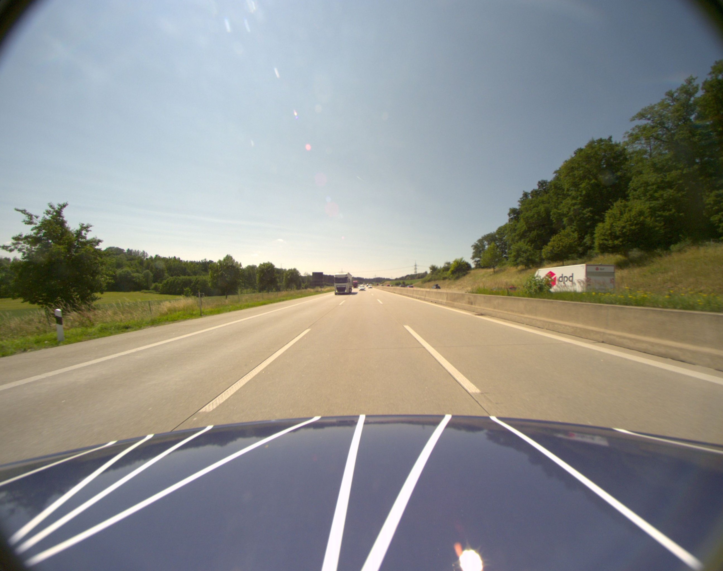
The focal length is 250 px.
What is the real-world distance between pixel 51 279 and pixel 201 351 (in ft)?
67.7

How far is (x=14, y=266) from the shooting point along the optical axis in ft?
53.4

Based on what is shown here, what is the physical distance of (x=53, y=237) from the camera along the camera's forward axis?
17868 mm

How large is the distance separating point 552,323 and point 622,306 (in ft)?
6.11

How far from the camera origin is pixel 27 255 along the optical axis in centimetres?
1781

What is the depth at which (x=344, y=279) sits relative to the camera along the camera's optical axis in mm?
46387

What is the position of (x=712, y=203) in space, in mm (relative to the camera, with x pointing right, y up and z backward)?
(47544, 11520, -34505)

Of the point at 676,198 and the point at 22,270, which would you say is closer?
the point at 22,270

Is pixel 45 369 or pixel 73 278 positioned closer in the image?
pixel 45 369

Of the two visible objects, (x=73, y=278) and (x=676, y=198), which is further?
(x=676, y=198)

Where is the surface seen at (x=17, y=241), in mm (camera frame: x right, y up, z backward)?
(-23703, 3252, -17445)

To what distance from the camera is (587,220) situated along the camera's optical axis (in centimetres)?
5502

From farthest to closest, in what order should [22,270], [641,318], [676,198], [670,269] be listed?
[676,198]
[670,269]
[22,270]
[641,318]

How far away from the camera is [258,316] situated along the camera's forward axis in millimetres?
15124

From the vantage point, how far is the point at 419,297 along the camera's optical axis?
26223mm

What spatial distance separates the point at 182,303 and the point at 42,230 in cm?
1119

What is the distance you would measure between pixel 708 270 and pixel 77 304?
180 ft

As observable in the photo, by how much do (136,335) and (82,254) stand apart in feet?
46.8

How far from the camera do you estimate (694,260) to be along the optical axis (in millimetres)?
27423

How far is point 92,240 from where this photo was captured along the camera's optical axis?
63.0 ft

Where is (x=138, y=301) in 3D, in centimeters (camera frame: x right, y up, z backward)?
(-1368, -81, -1546)

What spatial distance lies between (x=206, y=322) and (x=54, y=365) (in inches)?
267

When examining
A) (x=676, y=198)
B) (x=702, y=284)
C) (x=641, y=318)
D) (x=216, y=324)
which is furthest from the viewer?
(x=676, y=198)
